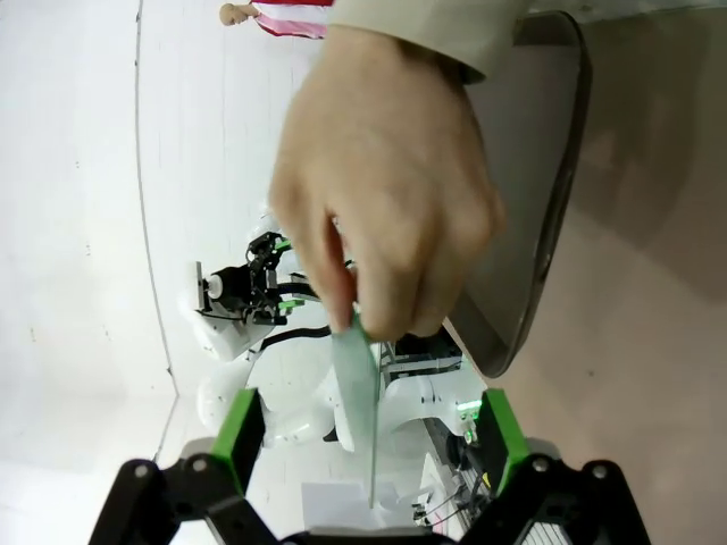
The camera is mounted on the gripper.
[request] What is the distance between the surface at <153, 132> and the surface at <93, 432>, measured point to point, in m? Format: JSON
[reply] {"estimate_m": 2.53}
[request] How far is the surface at <153, 132> from where the picture was taken, in m? Format: JSON
[reply] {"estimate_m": 2.51}
[request] What's the distance to the surface at <93, 432> from the camera position, in m? Format: JSON
[reply] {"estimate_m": 2.80}
[request] Could you estimate how far the surface at <457, 402> is from the camera, in m? Format: JSON
[reply] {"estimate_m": 0.95}
[request] Depth reading at the surface at <110, 202>, in m? Format: JSON
[reply] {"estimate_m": 2.62}
[request] Could you check if the surface at <60, 194> is closer to the camera than 6 meters? Format: JSON
[reply] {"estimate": true}
[request] Guess how far the surface at <46, 388> is from the lens. In m, please. Format: JSON
[reply] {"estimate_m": 3.07}
[request] How far do you reckon the surface at <110, 202> is from the surface at <60, 194>, in m? Format: JSON
[reply] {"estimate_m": 0.48}
